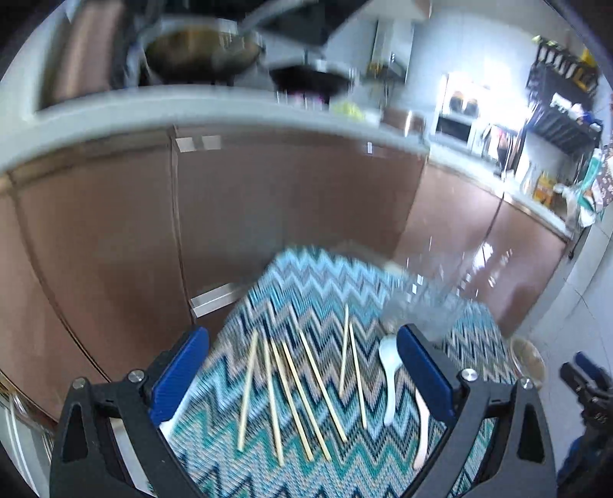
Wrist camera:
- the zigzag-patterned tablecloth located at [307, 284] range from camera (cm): 48.6
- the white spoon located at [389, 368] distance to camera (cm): 32.6
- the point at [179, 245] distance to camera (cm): 35.8
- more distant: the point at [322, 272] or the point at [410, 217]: point at [410, 217]
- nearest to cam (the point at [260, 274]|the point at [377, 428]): point at [377, 428]
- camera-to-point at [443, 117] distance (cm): 123.3
